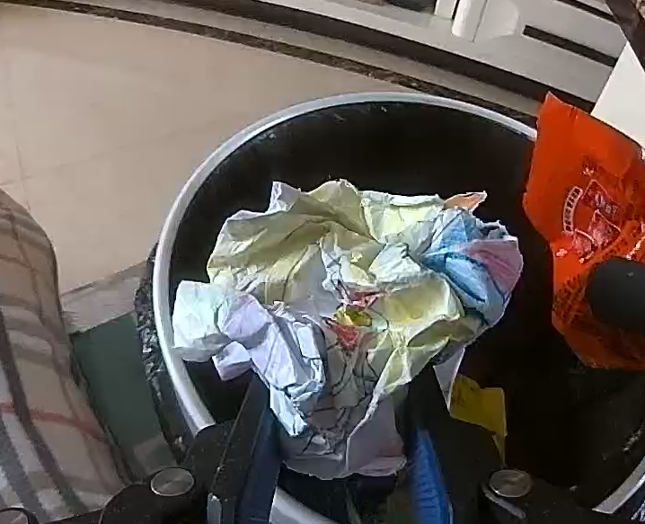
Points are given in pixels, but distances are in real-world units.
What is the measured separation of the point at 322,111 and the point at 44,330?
147mm

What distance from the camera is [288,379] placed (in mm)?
91

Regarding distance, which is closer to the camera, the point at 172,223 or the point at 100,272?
the point at 172,223

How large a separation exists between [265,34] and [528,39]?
0.597 m

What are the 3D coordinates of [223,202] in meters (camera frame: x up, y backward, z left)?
(0.023, -0.210, 0.038)

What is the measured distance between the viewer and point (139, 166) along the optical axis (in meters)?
0.921

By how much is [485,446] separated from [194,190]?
0.146 metres

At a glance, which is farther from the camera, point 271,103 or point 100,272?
point 271,103

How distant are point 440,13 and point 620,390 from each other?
1.145m

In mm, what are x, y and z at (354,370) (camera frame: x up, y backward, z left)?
(-18, -92, -5)

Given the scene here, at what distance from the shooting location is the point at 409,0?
1176mm

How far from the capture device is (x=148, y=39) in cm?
117.0

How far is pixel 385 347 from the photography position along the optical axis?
0.301 ft

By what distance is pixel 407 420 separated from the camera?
9.6cm

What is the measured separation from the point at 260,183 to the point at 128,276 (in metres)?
0.337

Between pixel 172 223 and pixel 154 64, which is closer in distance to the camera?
pixel 172 223

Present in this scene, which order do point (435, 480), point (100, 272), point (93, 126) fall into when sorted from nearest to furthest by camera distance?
point (435, 480)
point (100, 272)
point (93, 126)

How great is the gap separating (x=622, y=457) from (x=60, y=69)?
1229 millimetres

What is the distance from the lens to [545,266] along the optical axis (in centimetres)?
25.7

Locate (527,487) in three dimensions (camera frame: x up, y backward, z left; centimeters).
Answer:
(-3.4, -7.5, -3.1)

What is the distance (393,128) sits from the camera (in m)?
0.248

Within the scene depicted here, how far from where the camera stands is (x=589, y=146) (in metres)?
0.146

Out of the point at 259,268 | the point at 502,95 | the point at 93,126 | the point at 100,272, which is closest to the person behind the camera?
the point at 259,268
